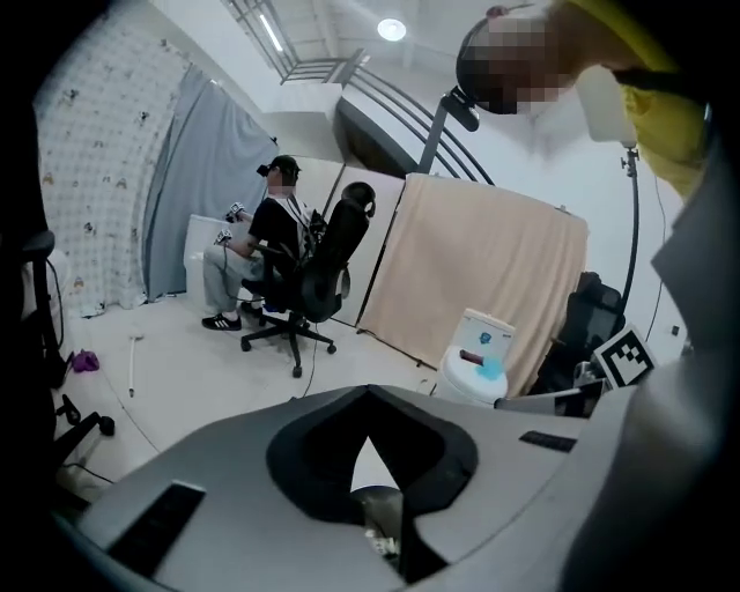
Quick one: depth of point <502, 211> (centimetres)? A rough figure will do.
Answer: 118
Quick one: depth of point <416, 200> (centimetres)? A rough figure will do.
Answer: 151
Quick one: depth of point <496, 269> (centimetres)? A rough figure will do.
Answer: 124
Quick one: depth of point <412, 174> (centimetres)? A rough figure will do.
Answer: 152
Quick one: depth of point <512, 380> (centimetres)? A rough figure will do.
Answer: 124
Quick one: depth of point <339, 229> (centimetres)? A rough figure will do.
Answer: 77
